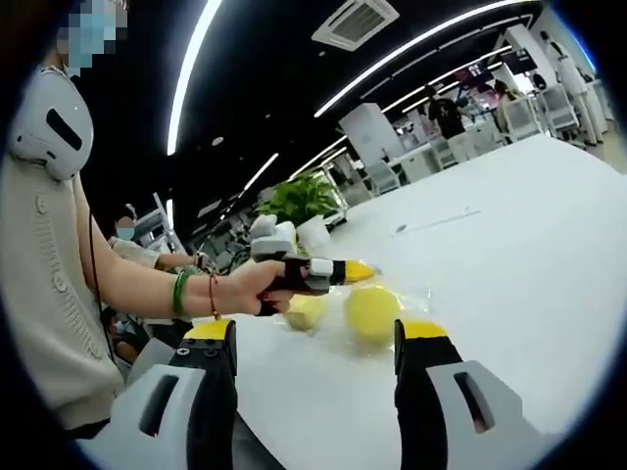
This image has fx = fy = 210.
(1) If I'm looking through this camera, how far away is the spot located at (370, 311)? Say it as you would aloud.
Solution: Twenty-six centimetres
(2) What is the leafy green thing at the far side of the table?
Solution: A plant
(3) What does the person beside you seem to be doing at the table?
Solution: Handling yellow items with a hand-held gripper
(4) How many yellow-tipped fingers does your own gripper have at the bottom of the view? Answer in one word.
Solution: Two
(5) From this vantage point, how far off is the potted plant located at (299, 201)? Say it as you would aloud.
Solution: Eighty-six centimetres
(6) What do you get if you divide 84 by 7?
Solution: Dividing 84 by 7 gives 12.
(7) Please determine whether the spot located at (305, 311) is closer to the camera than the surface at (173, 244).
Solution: Yes
